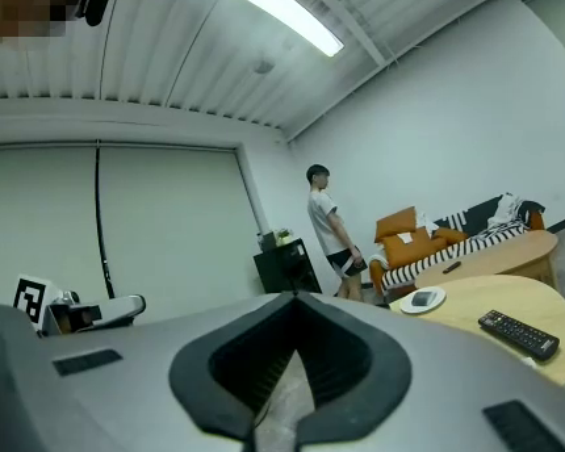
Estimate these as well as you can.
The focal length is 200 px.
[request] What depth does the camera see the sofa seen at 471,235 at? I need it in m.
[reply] 1.60 m
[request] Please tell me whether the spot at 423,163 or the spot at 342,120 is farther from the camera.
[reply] the spot at 342,120
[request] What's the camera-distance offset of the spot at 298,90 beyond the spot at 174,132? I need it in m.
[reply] 0.34 m
